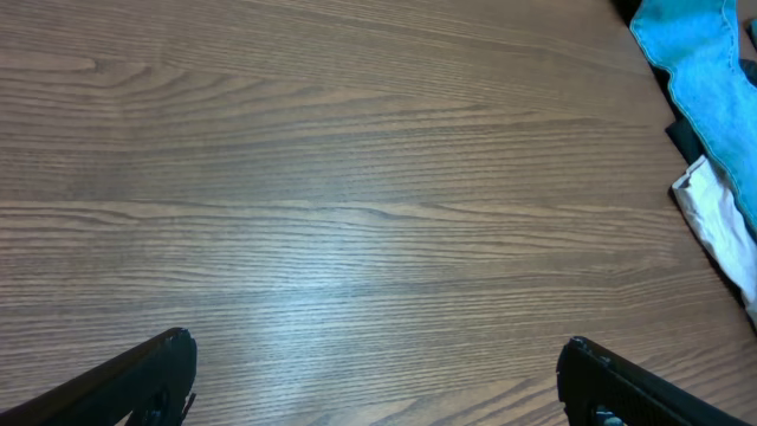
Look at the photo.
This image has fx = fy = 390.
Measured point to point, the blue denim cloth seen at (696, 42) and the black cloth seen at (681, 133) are 6.7 inches apart.
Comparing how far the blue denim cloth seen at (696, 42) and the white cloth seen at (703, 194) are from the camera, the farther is the blue denim cloth.
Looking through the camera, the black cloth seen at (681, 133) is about 20.7 inches away.
